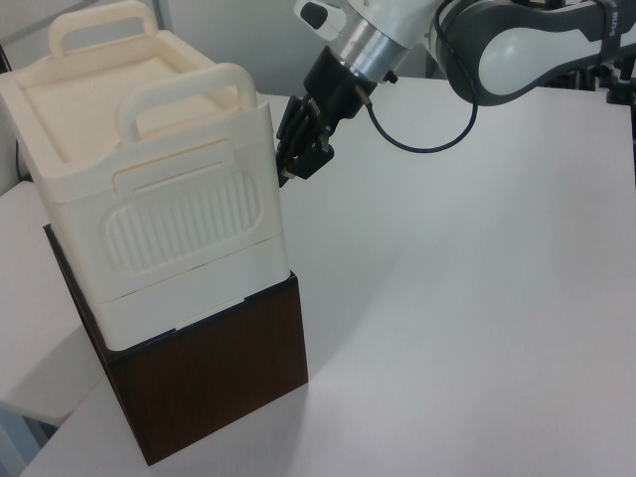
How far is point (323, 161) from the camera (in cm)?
71.1
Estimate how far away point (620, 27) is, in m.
0.61
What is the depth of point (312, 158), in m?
0.71
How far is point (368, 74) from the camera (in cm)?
66.8
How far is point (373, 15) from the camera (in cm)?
64.1
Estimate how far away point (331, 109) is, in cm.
69.4
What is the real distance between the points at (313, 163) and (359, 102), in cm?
8.8
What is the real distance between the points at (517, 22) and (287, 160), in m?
0.30
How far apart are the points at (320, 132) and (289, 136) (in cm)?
6.5
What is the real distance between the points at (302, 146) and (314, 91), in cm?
7.2
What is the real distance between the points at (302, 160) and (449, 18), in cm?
22.3
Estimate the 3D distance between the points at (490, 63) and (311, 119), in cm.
21.9
